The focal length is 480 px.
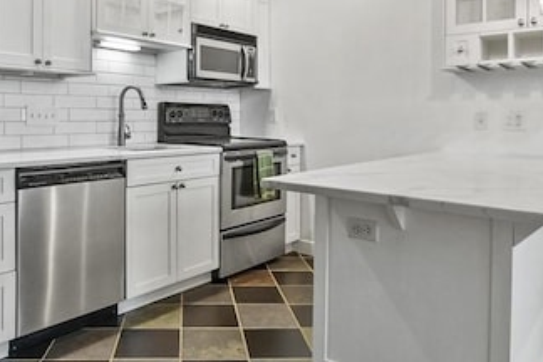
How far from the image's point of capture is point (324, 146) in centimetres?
382

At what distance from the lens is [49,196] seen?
2.17m

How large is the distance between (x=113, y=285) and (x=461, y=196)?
5.92 ft

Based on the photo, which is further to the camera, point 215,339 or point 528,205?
point 215,339

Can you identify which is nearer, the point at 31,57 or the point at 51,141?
the point at 31,57

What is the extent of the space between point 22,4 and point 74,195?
3.43 ft

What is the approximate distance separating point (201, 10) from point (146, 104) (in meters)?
0.81

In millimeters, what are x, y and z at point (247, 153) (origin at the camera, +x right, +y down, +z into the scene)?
(-185, -206, 3369)

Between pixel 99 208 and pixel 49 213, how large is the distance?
28 centimetres

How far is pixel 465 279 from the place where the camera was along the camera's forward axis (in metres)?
1.62

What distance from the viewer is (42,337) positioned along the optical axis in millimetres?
2307

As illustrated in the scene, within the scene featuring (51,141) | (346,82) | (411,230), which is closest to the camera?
(411,230)

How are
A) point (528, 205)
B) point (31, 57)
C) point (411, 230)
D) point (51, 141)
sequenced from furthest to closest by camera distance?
point (51, 141) > point (31, 57) > point (411, 230) > point (528, 205)

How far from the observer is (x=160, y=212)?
109 inches

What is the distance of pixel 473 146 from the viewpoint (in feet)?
10.5

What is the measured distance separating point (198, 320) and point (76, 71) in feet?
5.06

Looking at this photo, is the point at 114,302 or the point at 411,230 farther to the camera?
the point at 114,302

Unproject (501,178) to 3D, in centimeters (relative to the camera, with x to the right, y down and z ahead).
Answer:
(85, -3, 196)

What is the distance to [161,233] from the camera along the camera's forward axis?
9.19 ft

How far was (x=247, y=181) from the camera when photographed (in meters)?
3.38

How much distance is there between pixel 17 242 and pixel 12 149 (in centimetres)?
76

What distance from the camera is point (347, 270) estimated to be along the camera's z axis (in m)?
1.85

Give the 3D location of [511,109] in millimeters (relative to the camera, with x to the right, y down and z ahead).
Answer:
(1405, -446, 3038)
